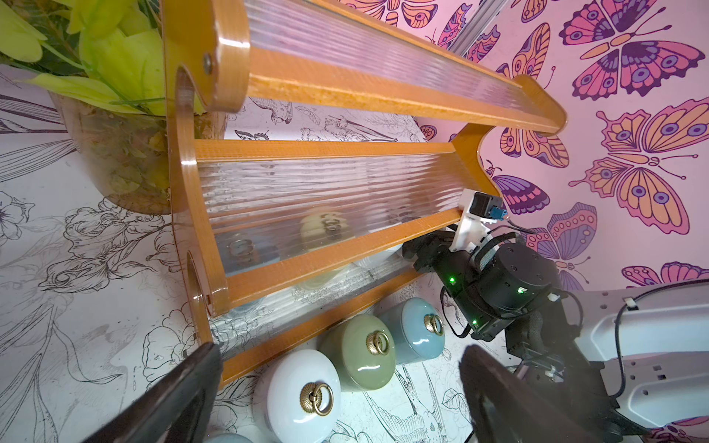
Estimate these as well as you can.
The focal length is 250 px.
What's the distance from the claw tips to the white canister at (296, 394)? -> Approximately 172mm.
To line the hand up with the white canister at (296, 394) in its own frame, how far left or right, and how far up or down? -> It's 42mm left and 151mm down.
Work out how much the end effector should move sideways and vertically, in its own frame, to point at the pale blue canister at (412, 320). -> It's 93mm right and 177mm down.
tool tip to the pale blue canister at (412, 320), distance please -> I'd put it at 265mm.
